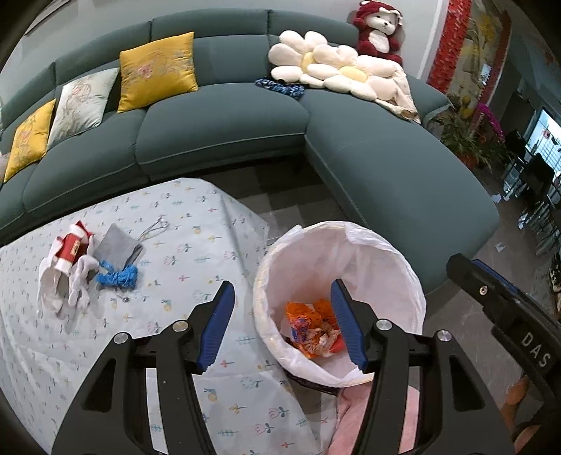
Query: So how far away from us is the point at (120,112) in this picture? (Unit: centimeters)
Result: 73.0
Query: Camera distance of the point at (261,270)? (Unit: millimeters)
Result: 281
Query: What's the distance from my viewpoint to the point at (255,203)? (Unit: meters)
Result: 0.989
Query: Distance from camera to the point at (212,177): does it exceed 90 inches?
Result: no
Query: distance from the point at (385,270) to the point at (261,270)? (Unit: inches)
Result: 8.5
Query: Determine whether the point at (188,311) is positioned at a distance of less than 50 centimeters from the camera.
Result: yes
